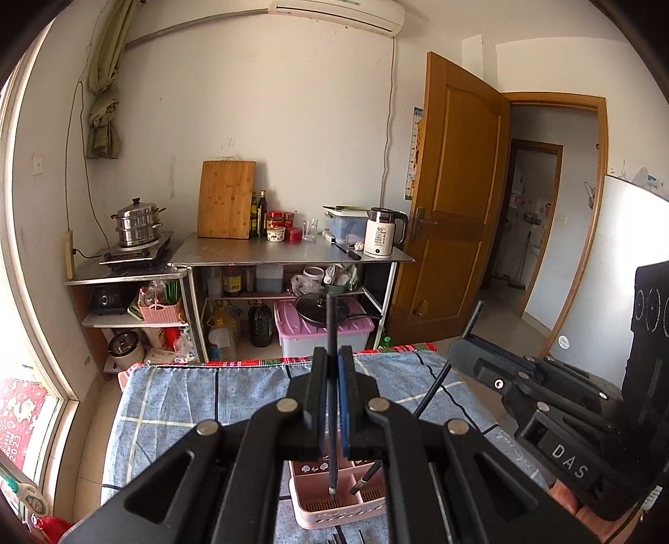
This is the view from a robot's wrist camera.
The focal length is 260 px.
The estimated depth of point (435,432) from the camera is three inches.
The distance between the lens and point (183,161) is forty-six inches.
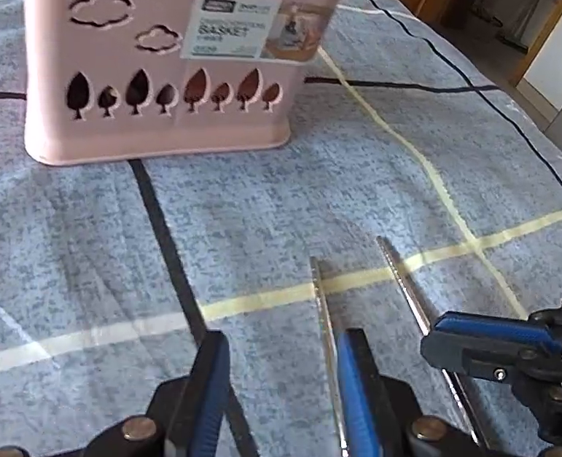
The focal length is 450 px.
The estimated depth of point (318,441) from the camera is six inches.
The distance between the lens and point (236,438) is six inches.
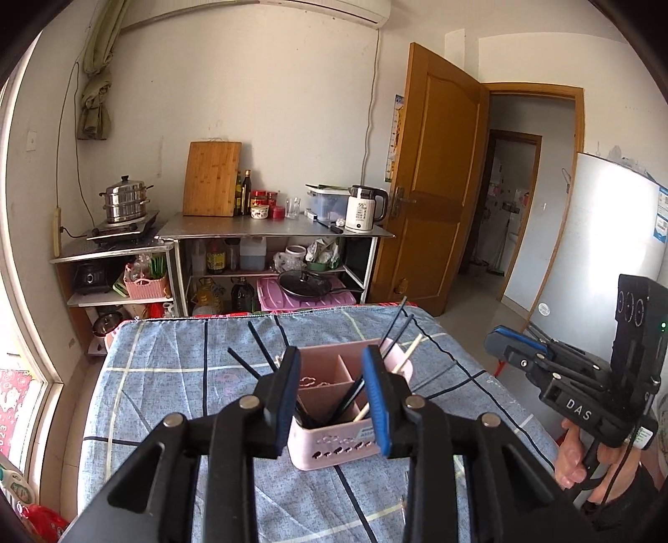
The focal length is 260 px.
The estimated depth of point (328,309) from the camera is twenty-five inches.
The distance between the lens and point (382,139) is sixty-one inches.
